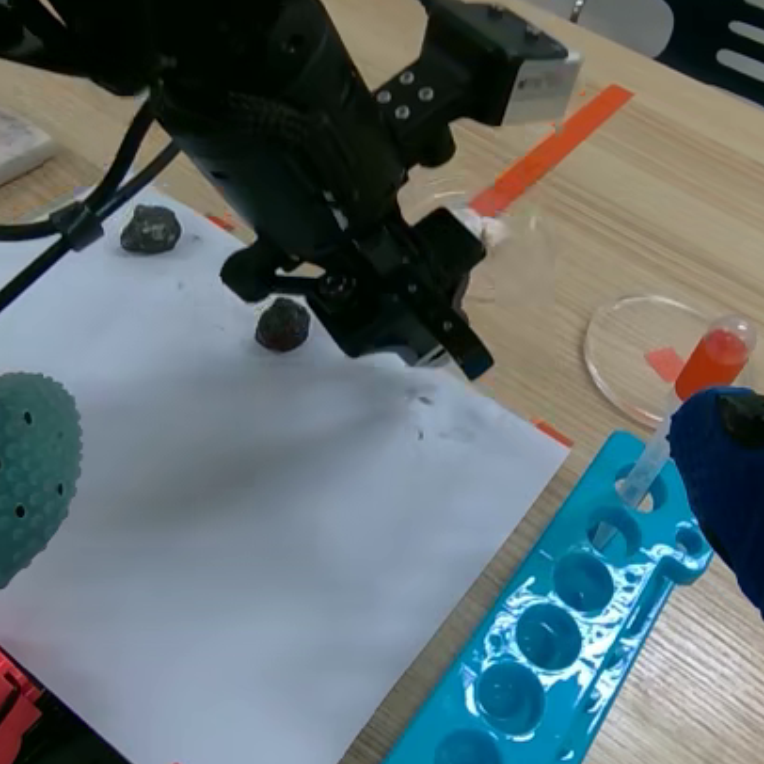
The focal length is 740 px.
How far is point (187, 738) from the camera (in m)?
0.253
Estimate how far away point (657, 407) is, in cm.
37.6
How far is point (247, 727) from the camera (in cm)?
25.8
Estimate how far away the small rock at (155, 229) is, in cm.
37.0
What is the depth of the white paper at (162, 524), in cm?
30.8
